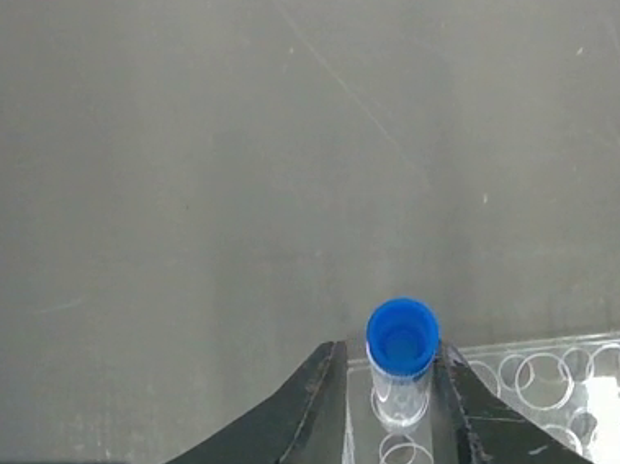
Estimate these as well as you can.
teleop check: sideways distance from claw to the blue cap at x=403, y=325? Right: 0.3 centimetres
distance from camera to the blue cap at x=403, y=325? 11.5 centimetres
